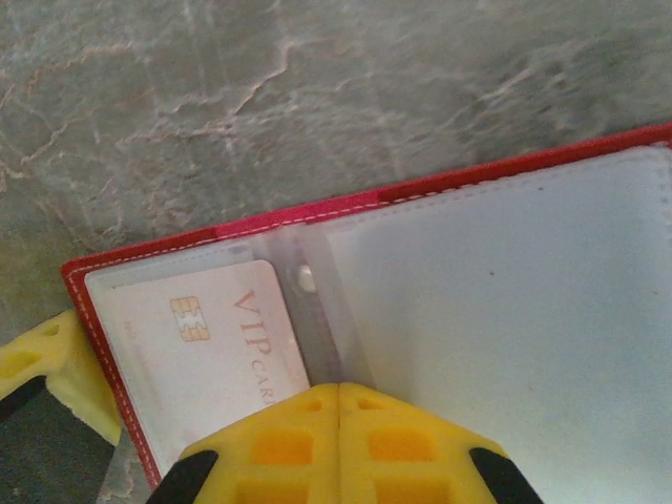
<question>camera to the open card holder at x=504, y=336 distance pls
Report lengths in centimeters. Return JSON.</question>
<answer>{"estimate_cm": 7.8}</answer>
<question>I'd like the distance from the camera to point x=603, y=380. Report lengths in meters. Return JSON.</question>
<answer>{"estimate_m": 0.074}</answer>
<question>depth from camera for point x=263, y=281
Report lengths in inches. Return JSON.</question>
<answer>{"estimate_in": 3.7}</answer>
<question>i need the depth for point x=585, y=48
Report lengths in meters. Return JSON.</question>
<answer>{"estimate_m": 0.063}</answer>
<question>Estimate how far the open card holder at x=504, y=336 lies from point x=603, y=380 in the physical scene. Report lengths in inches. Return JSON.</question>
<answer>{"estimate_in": 0.7}</answer>
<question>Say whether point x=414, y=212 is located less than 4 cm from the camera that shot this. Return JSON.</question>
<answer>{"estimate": false}</answer>
